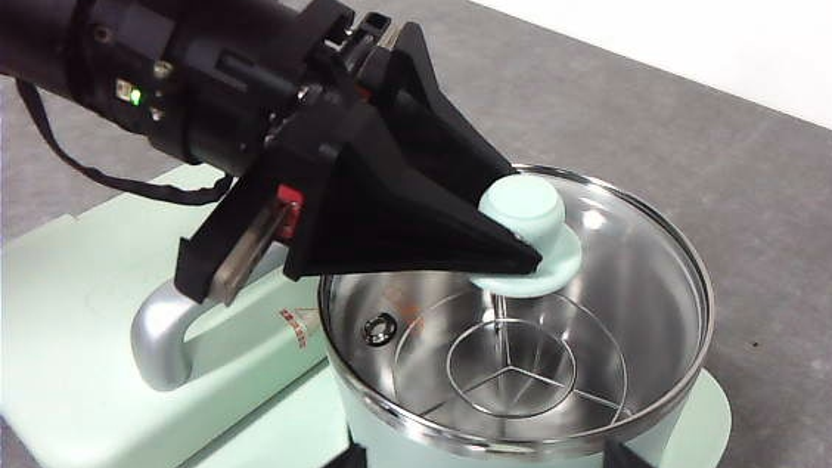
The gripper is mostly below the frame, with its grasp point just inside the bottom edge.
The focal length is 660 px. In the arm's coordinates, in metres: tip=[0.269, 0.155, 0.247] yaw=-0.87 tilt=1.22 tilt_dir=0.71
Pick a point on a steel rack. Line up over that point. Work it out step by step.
Steel rack: at (518, 365)
Going straight down, the gripper lands: below the picture
Error right in the picture ≈ 0.012 m
Error up in the picture ≈ 0.131 m
Picture right, in the arm's axes = (cos(yaw), sin(yaw)) = (cos(-0.87), sin(-0.87)) = (0.645, -0.764)
Picture up, in the arm's axes = (-sin(yaw), cos(yaw)) = (0.764, 0.645)
Move = error right · picture right + error up · picture up = 0.012 · (0.645, -0.764) + 0.131 · (0.764, 0.645) = (0.108, 0.075) m
Goal = tip + move = (0.269, 0.155) + (0.108, 0.075) = (0.377, 0.230) m
Distance to move = √(0.108² + 0.075²) = 0.131 m
Lined up before moving (within 0.02 m)? 0.131 ≥ 0.02, so no
